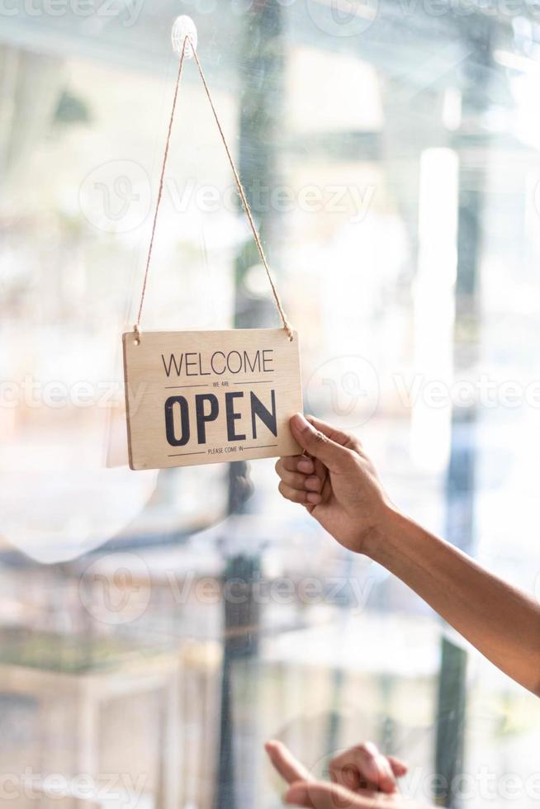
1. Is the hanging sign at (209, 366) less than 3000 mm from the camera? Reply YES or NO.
YES
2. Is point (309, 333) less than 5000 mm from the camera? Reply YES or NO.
YES
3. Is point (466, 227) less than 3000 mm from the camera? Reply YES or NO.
YES
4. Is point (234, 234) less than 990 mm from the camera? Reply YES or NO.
NO
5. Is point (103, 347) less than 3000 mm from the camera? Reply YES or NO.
YES
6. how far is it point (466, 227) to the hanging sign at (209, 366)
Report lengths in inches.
30.5
